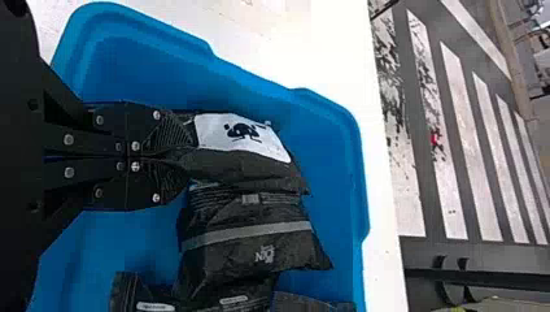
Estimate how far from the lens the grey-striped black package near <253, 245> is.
21 cm.
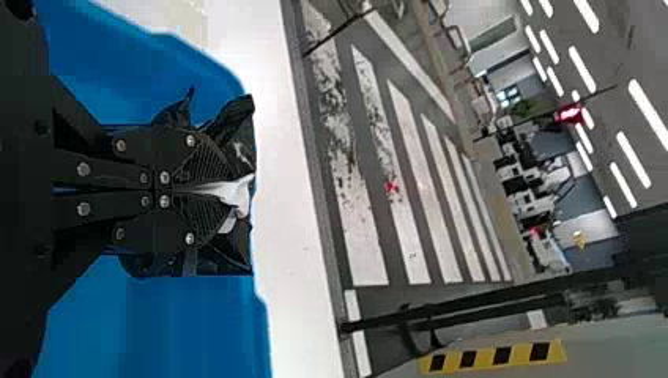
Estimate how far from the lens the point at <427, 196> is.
342 cm.
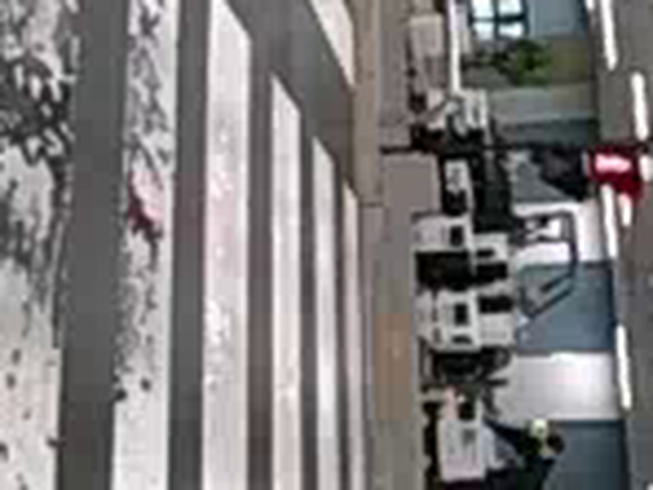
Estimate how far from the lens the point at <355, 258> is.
629 cm.
